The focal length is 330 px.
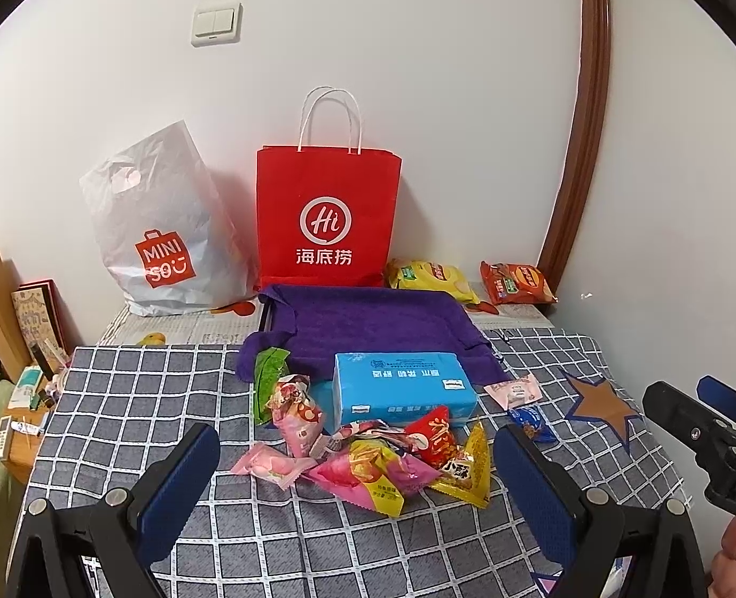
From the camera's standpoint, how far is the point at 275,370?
33.9 centimetres

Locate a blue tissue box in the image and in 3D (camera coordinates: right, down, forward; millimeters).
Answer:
(402, 386), at (38, 95, 347)

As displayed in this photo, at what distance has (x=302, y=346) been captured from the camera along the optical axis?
0.472m

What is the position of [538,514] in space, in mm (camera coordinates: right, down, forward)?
(47, 56, 65)

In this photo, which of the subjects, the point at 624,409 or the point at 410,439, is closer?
the point at 410,439

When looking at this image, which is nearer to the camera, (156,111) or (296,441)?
(296,441)

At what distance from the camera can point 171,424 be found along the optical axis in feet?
1.029

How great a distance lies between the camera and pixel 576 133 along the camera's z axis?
1.976 feet

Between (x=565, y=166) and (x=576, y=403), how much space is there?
575 millimetres

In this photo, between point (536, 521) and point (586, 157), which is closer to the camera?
point (536, 521)

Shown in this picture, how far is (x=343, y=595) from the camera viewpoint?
7.40 inches

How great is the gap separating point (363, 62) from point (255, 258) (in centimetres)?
43.1

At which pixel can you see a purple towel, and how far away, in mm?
(363,325), 544 mm

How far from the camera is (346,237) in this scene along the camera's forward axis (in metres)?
0.553

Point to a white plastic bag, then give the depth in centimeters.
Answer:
(161,228), 42.6 centimeters

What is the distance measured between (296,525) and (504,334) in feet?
1.554

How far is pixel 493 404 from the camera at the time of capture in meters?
0.414

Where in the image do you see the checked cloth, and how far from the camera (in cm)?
[161, 389], 35.8 cm

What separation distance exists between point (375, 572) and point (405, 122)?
0.679 metres

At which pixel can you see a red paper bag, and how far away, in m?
(329, 218), 0.533 m

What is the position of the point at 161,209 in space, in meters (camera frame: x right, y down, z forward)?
(-0.303, -0.141, 0.407)

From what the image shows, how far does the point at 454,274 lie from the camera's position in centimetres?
69.1
